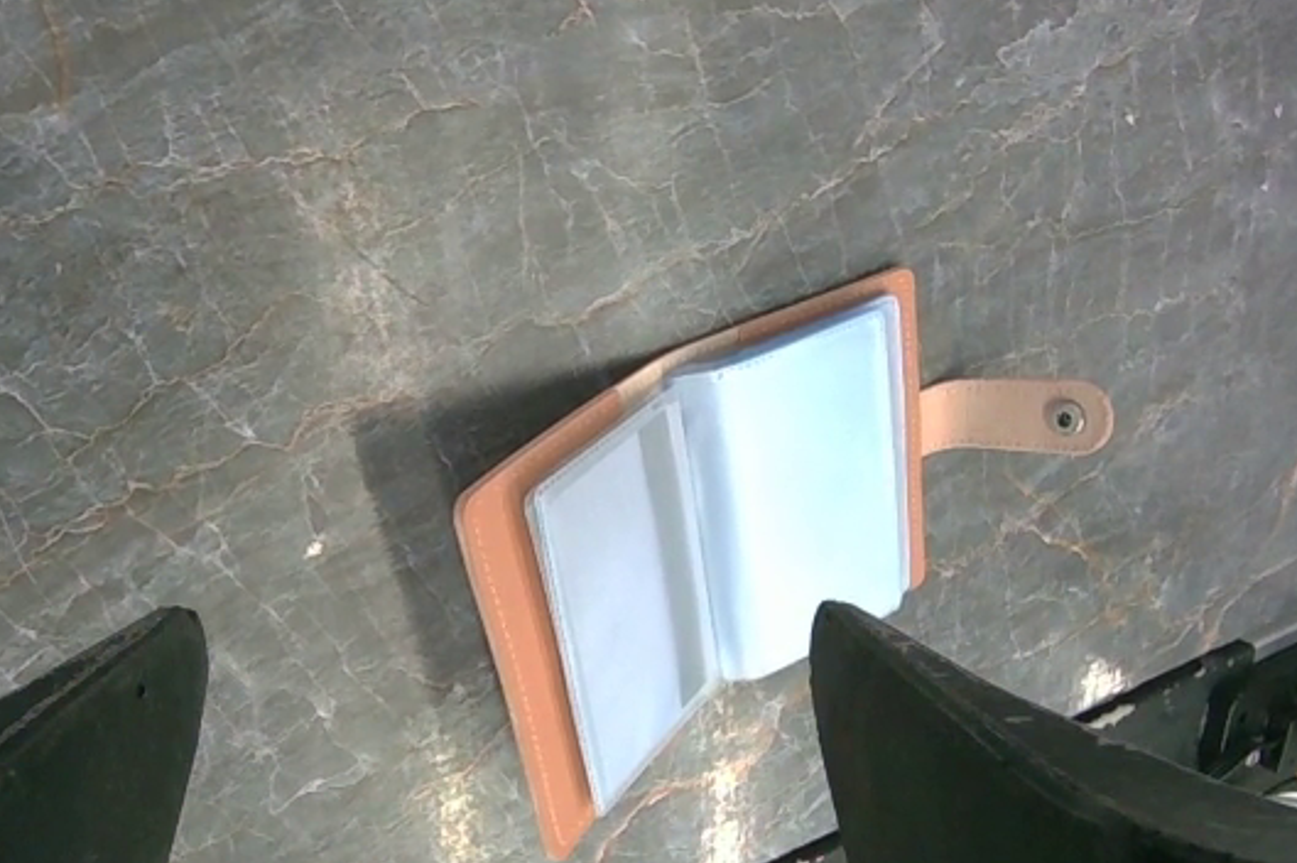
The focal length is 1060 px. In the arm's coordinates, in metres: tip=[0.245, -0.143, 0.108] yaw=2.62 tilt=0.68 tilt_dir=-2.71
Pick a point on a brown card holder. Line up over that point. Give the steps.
Brown card holder: pixel (1008, 415)
Spot straight below the gripper: (313, 437)
Gap right in the image ≈ 0.198 m
Gap up in the image ≈ -0.015 m (as if seen from straight overhead; perspective puts the point's pixel above the landing spot)
Image right, in the arm's axes = (cos(yaw), sin(yaw)) = (cos(2.62), sin(2.62)) = (-0.867, 0.498)
Image up, in the arm's axes = (-sin(yaw), cos(yaw)) = (-0.498, -0.867)
Move = gap right * image right + gap up * image up = 0.198 * (-0.867, 0.498) + (-0.015) * (-0.498, -0.867) = (-0.164, 0.112) m
Goal = tip + move = (0.245, -0.143) + (-0.164, 0.112) = (0.081, -0.031) m
Distance to move = sqrt((-0.164)^2 + 0.112^2) = 0.199 m
Lined up to begin with (within 0.02 m)? 0.199 >= 0.02, so no
